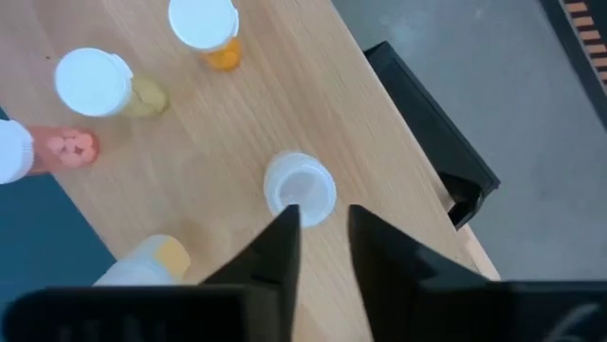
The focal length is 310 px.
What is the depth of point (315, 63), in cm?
19.1
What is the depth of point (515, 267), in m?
1.28
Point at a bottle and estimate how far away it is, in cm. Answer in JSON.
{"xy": [203, 20], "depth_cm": 12.5}
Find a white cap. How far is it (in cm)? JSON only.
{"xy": [93, 74], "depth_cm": 12.3}
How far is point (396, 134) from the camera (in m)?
0.20
